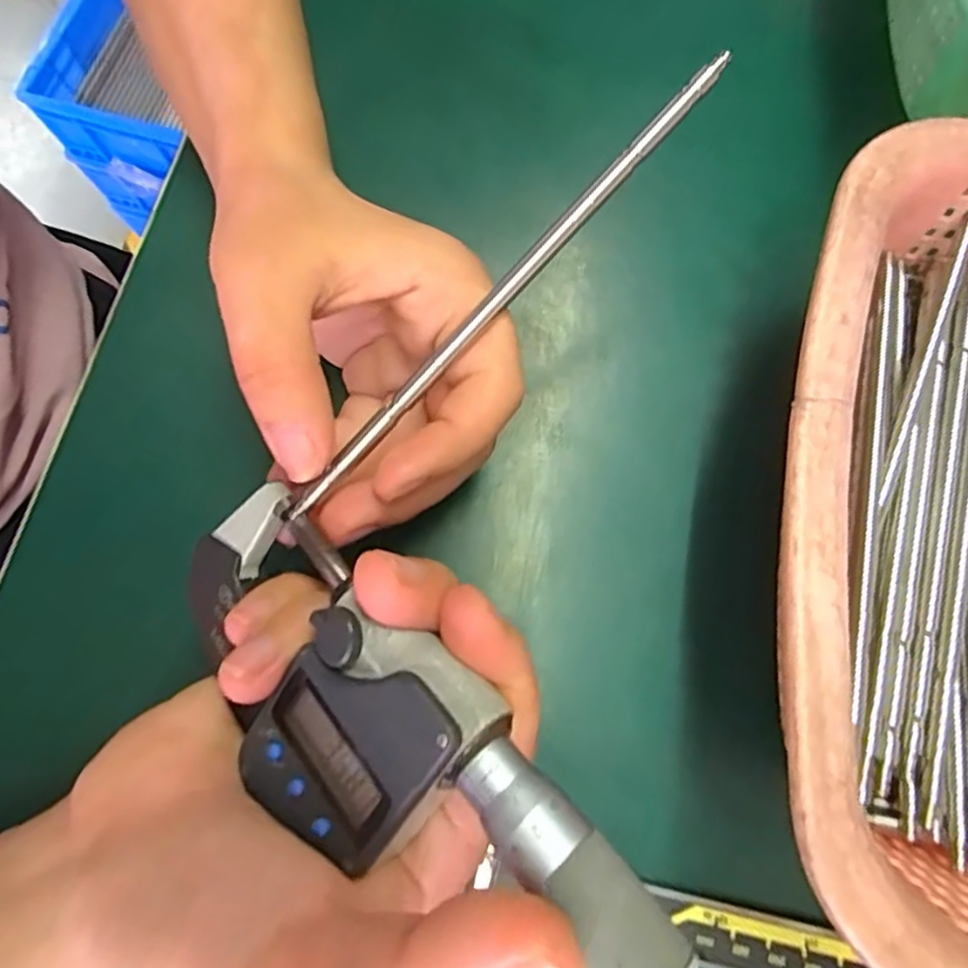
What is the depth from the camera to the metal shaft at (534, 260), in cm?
18.1
